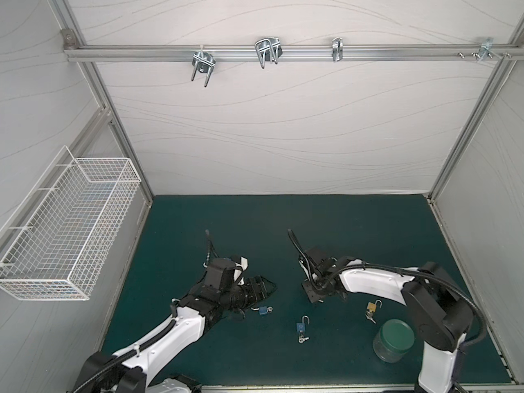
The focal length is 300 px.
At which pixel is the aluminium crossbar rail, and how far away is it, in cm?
(72, 52), 78.3 cm
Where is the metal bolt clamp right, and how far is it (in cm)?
(487, 45), 78.3 cm
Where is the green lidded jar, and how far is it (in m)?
(395, 336), 0.769 m
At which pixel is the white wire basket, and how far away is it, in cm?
(55, 243), 69.4 cm
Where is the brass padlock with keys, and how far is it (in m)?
(372, 307), 0.926 m
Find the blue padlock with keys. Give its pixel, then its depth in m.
(300, 327), 0.883 m
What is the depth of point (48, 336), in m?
0.72
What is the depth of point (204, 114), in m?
0.99
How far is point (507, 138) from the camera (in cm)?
88.9
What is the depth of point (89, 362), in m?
0.43
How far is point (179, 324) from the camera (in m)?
0.55
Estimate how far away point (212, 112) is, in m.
0.98
